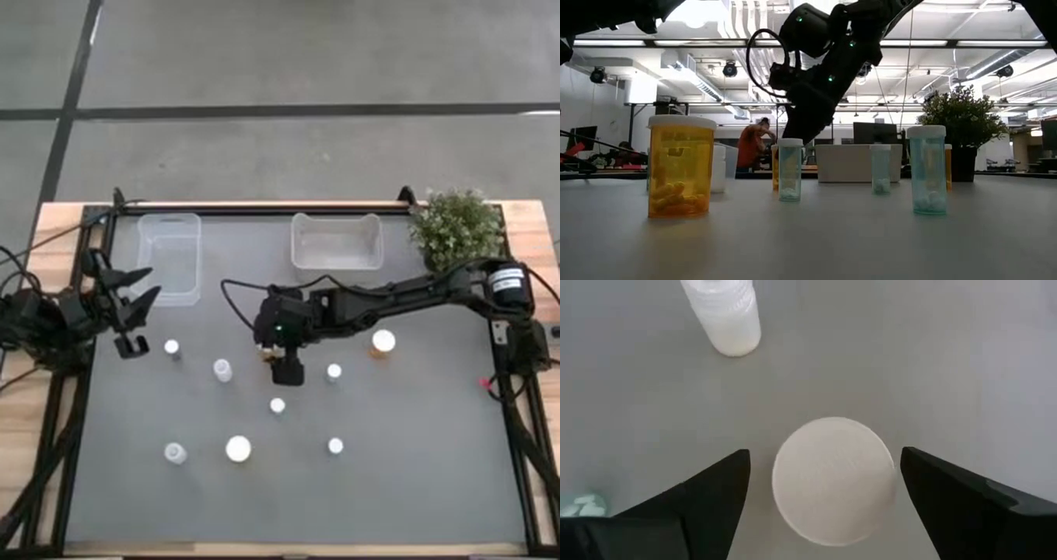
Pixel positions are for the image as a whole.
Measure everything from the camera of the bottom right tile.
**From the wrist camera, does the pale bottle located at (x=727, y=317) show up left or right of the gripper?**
left

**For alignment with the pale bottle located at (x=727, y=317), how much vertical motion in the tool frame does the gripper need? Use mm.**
up: 58 mm

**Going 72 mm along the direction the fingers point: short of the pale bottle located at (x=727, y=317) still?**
nope

